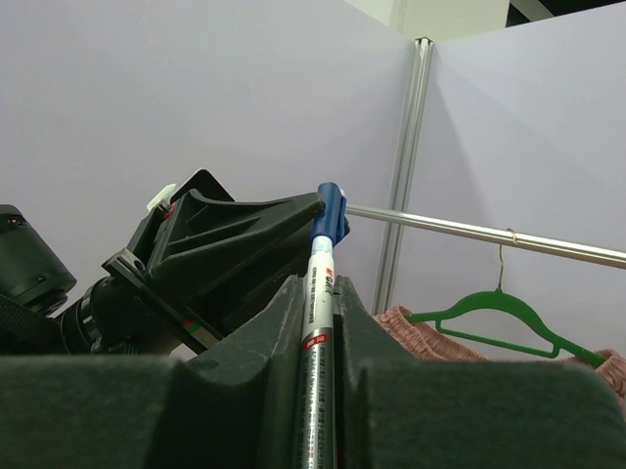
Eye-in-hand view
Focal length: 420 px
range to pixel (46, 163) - 555 mm
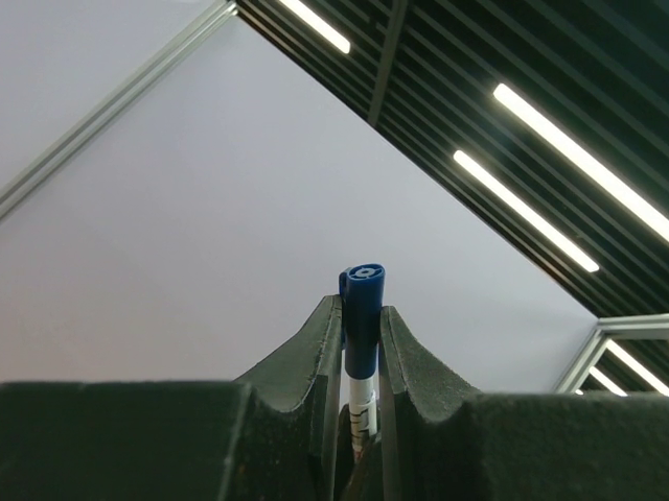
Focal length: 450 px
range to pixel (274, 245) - 866 mm
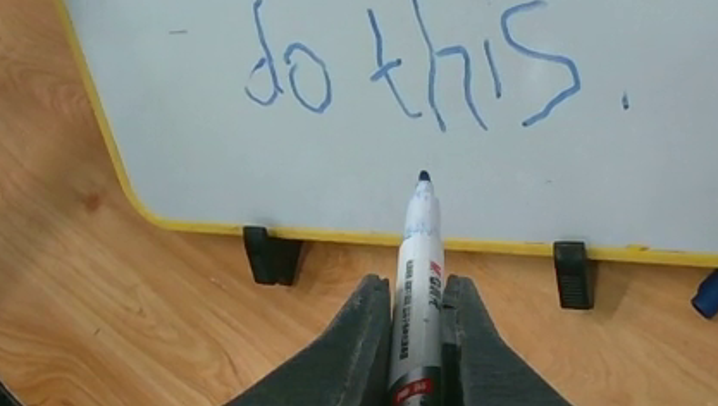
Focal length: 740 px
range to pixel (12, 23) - 653 mm
